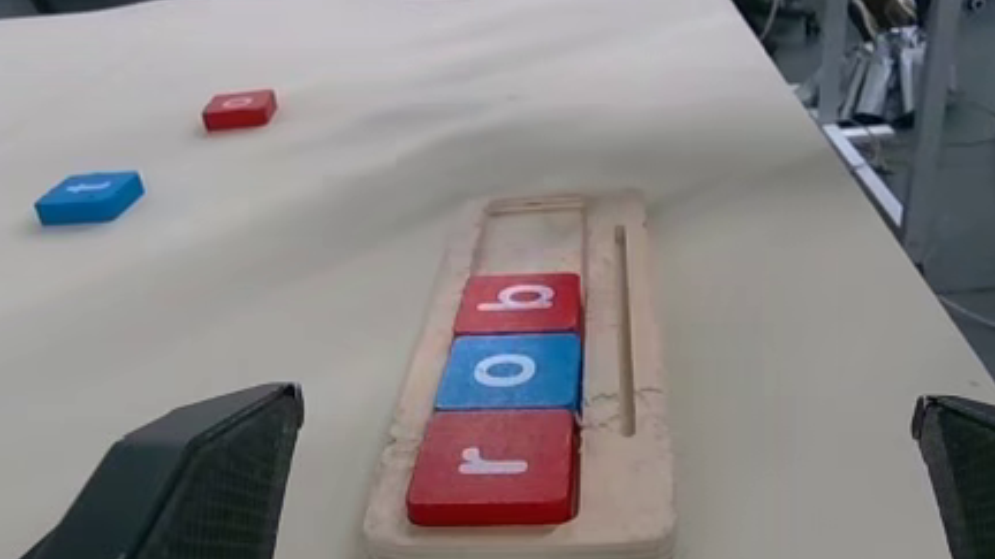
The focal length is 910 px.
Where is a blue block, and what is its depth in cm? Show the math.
Position in the image: (494, 371)
Edge pixels: (443, 372), (579, 372)
Apparent size = 579 - 443 = 136 px
Actual size ≈ 3.1 cm
Distance = focal length · actual size / apparent size = 910 · 3.1 / 136 = 20.7 cm
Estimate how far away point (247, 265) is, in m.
0.303
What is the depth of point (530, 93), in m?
0.430
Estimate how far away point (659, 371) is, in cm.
20.6
